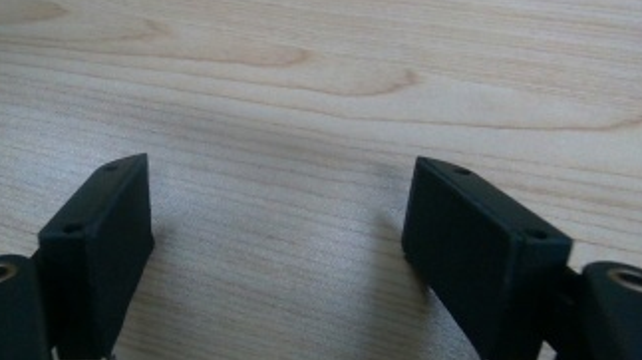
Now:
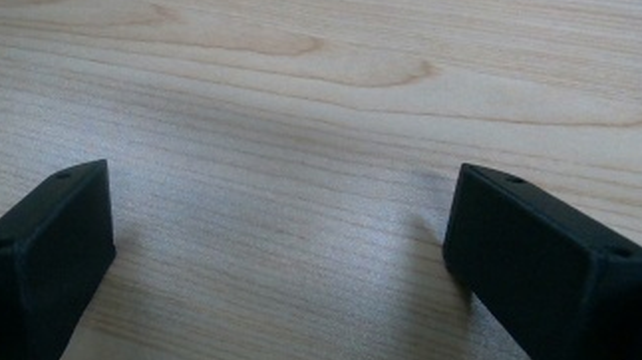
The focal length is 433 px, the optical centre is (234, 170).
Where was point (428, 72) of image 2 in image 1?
[412, 81]
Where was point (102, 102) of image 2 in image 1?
[96, 115]
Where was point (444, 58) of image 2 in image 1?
[427, 67]
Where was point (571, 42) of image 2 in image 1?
[549, 50]
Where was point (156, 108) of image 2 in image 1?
[149, 120]
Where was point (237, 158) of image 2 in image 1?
[228, 166]
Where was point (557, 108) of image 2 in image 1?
[537, 113]
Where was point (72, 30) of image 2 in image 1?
[67, 46]
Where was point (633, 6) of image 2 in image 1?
[606, 15]
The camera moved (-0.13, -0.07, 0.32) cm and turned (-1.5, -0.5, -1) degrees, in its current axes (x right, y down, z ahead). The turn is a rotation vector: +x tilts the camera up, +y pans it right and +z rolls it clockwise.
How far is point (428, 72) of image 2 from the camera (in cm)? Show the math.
In image 1: (412, 81)
Lens distortion: small
With the camera's turn undone = (412, 81) rotated by (1.5, 0.5, 1) degrees = (419, 72)
Disparity in x = 419 - 428 = -9 px, too small to triangulate
Depth by eye: about 12.7 cm
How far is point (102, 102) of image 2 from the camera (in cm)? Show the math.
In image 1: (96, 115)
Lens distortion: small
With the camera's turn undone = (96, 115) rotated by (1.5, 0.5, 1) degrees = (101, 101)
Disparity in x = 101 - 102 = -1 px, too small to triangulate
Depth by eye: about 12.3 cm
